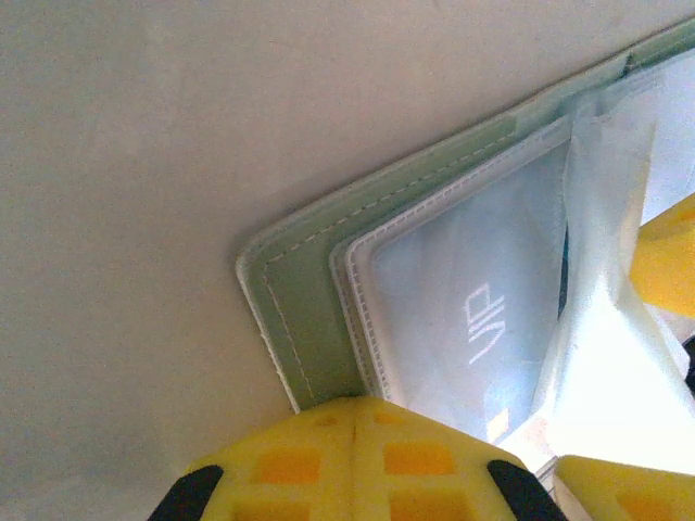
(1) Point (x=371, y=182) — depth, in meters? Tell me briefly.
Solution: Looking through the camera, point (x=371, y=182) is about 0.07m away.
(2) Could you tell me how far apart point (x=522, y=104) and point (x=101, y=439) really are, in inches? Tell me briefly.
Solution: The distance separating point (x=522, y=104) and point (x=101, y=439) is roughly 4in.
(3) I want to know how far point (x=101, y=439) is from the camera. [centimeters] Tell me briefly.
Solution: From the lens, point (x=101, y=439) is about 6cm away.
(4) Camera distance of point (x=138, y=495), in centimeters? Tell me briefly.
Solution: The distance between the lens and point (x=138, y=495) is 7cm.
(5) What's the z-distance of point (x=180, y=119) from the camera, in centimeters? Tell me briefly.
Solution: Looking through the camera, point (x=180, y=119) is about 5cm away.
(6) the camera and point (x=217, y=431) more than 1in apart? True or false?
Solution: True.
